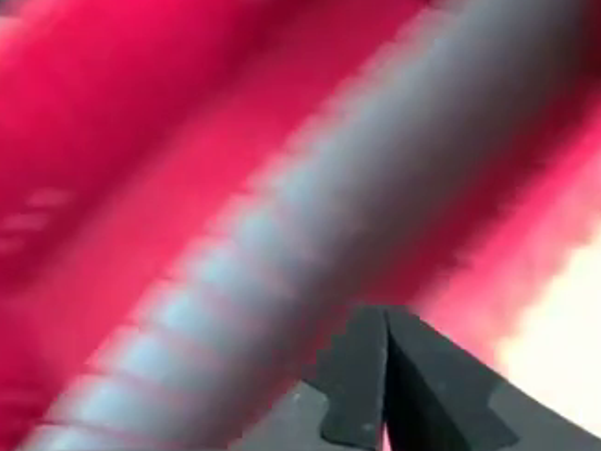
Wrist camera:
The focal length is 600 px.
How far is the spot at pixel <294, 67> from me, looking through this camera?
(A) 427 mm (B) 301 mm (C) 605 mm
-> (C)
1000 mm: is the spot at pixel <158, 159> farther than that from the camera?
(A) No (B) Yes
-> (A)
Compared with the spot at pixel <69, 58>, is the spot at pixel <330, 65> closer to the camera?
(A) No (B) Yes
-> (A)
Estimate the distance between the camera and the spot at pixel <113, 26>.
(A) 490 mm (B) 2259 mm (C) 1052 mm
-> (A)
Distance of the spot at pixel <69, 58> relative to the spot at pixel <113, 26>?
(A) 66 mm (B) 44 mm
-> (B)
